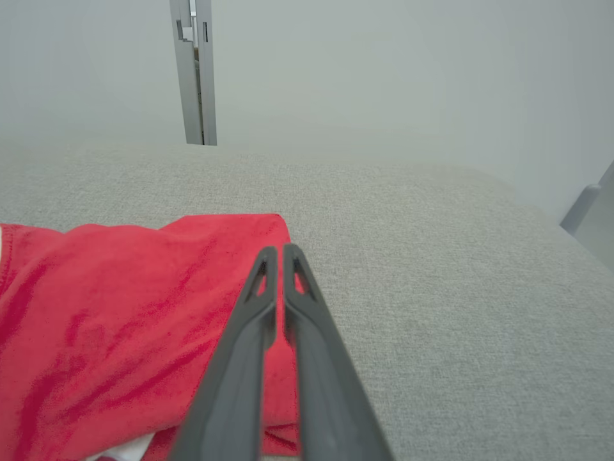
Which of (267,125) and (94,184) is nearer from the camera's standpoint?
(94,184)

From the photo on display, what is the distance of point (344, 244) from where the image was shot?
0.283 meters

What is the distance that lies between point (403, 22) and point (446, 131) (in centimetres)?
25.8

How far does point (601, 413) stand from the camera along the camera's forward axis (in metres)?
0.206

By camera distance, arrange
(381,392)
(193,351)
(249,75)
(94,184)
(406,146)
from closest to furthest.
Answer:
(193,351), (381,392), (94,184), (249,75), (406,146)

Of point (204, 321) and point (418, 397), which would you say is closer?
point (204, 321)

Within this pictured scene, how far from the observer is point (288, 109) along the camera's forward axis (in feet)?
2.332

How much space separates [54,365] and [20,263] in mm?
79

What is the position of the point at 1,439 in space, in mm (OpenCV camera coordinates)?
(-132, 91, 116)

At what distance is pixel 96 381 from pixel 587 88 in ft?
3.215

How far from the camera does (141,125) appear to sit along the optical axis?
0.707 m

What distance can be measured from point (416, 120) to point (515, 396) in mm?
652

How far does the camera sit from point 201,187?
32.6 cm

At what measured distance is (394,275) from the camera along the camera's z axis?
0.264 m

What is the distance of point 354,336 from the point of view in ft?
0.701

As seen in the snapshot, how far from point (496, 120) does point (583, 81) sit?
0.178 m

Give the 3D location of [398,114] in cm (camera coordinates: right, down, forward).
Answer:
(20.2, -26.0, 73.1)

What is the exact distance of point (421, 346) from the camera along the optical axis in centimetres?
21.8

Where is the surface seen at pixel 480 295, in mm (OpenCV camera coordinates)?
(136, 51, 265)

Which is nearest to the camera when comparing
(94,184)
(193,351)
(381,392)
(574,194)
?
(193,351)

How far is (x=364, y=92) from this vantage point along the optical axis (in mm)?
699

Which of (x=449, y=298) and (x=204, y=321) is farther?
(x=449, y=298)

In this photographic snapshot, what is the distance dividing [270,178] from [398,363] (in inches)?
9.26
